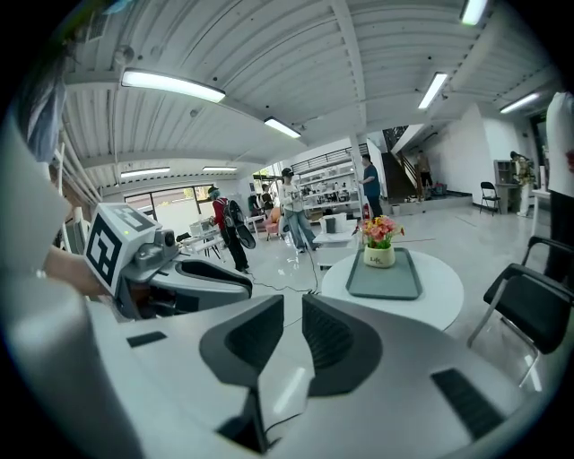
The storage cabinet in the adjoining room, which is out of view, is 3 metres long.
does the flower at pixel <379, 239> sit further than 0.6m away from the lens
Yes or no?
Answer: no
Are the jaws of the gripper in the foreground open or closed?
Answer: The jaws of the gripper are open, with a gap between them.
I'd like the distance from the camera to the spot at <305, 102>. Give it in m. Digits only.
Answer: 2.05
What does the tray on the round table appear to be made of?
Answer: The tray appears to be made of plastic.
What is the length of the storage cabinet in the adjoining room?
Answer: The storage cabinet is 3 metres long.
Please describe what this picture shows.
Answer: The picture shows a wide-angle view from a gripper in a bright indoor workspace, with a potted bouquet on a round table, several people in the background and a second gripper-like device on the left.
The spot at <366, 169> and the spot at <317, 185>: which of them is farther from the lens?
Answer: spot at <317, 185>
